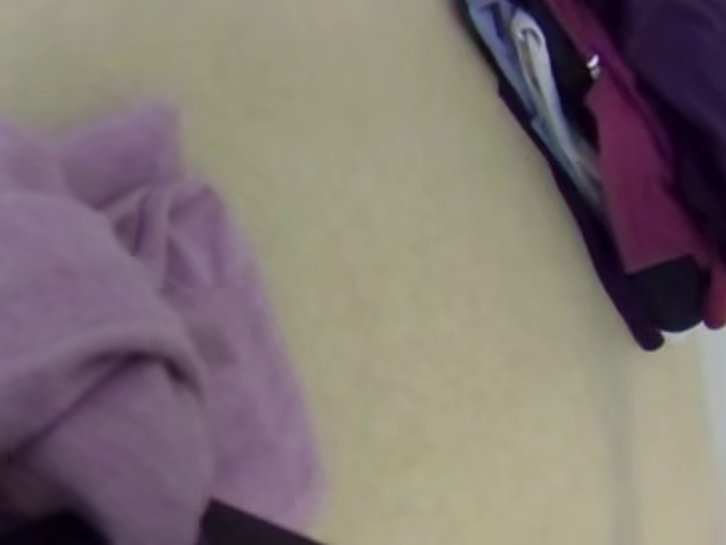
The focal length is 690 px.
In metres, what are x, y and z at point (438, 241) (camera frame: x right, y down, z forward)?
(0.041, -0.017, 0.368)

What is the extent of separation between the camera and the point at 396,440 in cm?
31.7

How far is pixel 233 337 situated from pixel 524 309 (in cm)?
22.6

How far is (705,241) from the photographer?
46.0cm

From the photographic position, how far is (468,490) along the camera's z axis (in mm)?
349

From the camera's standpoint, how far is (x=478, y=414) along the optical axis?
0.365 metres

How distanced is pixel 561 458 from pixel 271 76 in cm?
29.1

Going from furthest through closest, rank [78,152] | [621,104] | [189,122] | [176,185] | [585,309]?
1. [585,309]
2. [621,104]
3. [189,122]
4. [176,185]
5. [78,152]

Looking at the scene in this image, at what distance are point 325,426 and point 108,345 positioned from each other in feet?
0.701

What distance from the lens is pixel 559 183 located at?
47.9cm

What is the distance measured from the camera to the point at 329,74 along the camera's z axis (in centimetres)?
33.8

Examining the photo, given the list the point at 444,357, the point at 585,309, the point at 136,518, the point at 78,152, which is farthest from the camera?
the point at 585,309

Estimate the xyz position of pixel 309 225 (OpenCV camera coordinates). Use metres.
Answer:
(-0.024, -0.021, 0.305)

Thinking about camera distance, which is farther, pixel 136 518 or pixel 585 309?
pixel 585 309

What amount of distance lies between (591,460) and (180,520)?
42.8 centimetres

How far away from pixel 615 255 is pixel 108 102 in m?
0.376

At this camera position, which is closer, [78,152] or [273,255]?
[78,152]

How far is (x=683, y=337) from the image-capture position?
626 mm

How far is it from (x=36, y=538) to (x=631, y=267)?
0.457m

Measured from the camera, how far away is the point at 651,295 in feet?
1.627

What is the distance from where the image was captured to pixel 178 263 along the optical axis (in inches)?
9.26

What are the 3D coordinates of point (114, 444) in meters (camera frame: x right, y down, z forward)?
(-0.030, 0.021, 0.079)

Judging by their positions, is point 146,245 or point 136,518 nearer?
point 136,518
